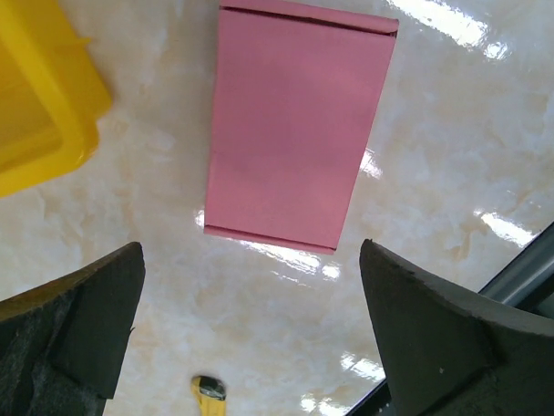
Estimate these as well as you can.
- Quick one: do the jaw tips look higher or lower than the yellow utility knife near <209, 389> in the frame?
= higher
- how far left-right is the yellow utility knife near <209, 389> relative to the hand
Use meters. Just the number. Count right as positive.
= -0.044
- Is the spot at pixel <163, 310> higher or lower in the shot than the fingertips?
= lower
